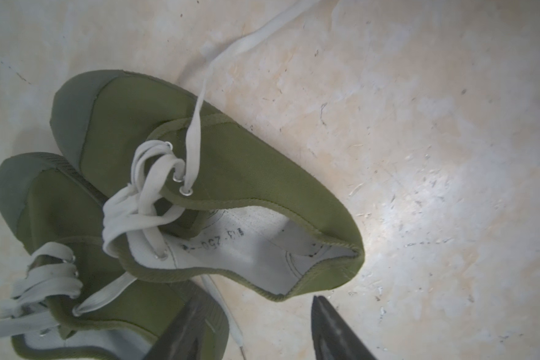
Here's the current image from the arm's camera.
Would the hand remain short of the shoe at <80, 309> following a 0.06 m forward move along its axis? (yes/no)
No.
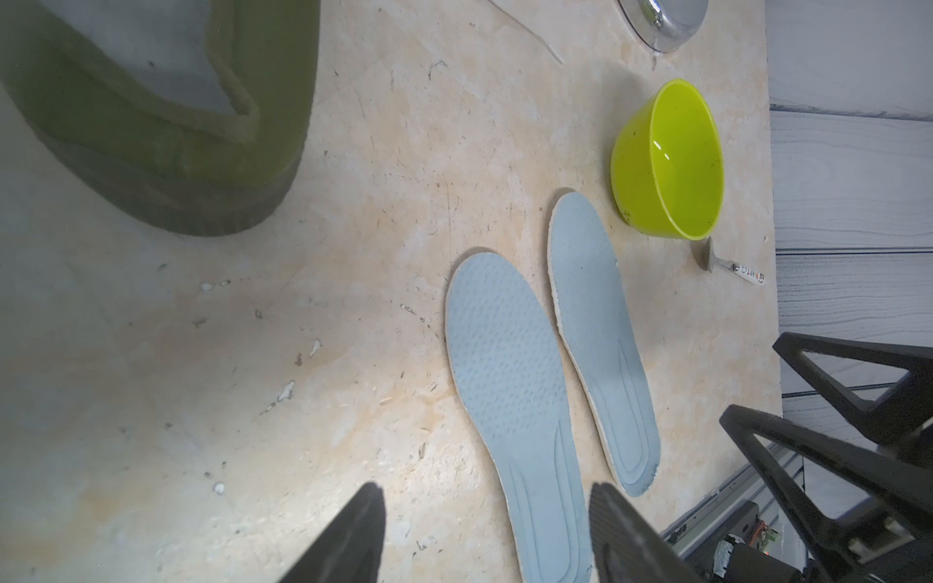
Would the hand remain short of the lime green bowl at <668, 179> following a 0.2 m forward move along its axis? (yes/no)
Yes.
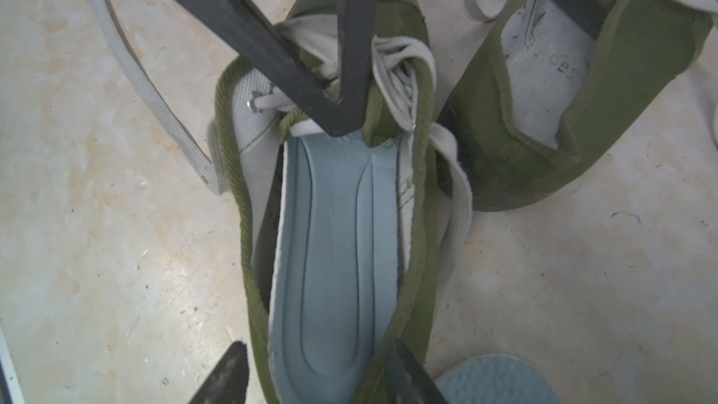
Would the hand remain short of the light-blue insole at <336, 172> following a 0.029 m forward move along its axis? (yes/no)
Yes.
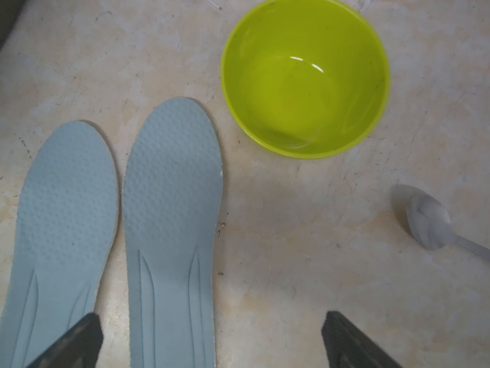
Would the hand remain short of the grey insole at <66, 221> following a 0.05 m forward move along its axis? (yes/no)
Yes.
